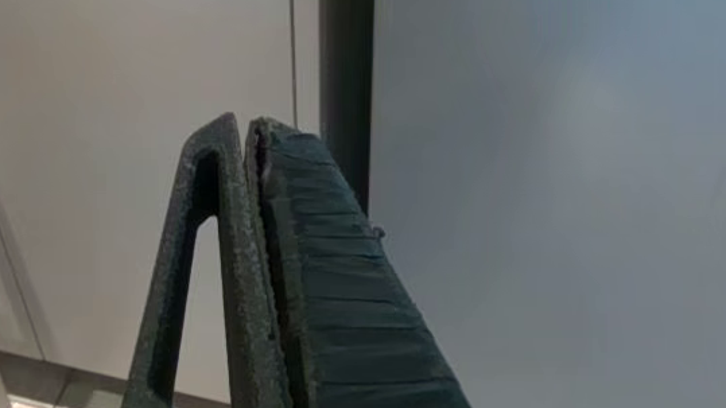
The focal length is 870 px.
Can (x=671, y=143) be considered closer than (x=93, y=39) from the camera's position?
Yes

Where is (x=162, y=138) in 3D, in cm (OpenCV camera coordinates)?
(-16.2, -5.4, 68.5)

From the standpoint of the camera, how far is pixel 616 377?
2.133 ft

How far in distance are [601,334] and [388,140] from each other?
0.20 metres

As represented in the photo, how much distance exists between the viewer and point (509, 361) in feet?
2.17

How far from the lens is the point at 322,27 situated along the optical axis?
0.59 meters

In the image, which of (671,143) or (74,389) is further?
(74,389)

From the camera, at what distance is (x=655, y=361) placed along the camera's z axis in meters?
0.63

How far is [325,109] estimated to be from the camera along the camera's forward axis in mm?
646

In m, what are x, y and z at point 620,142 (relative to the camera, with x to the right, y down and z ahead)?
(0.136, -0.035, 0.512)

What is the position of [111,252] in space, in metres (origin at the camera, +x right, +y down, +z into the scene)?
(-0.240, 0.046, 0.806)

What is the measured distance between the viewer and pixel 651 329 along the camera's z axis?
608 millimetres

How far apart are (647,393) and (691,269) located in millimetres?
128

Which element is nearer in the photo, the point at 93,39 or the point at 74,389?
the point at 93,39

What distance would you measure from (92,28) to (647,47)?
0.38m

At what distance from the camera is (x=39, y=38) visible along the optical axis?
25.22 inches

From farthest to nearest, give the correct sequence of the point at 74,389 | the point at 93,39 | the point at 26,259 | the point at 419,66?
the point at 74,389 > the point at 26,259 > the point at 93,39 > the point at 419,66

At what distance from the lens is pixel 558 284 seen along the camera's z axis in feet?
1.96

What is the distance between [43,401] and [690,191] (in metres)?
0.79

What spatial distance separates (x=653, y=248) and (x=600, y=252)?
0.03 m

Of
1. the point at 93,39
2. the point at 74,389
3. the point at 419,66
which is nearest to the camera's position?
the point at 419,66

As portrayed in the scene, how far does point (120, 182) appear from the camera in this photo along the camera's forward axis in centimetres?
73.5

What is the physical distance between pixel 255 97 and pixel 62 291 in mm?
369
